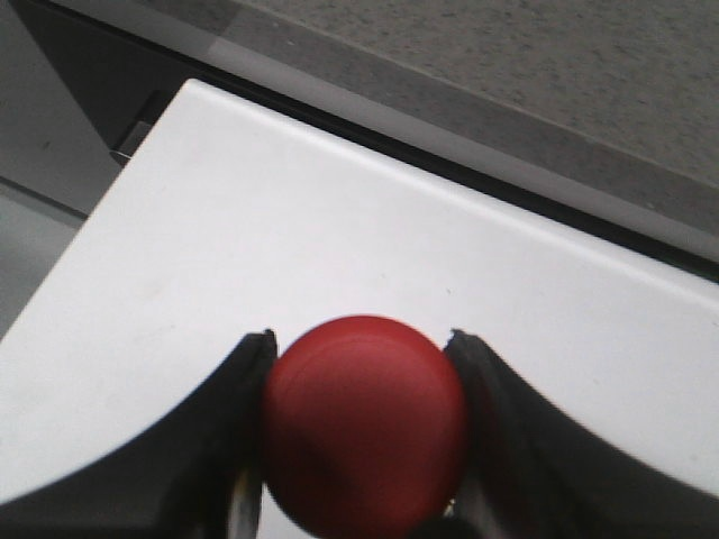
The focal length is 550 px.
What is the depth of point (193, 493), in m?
0.07
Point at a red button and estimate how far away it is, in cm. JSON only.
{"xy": [365, 409], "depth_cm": 9.8}
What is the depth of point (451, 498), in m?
0.10
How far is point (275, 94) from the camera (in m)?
0.41
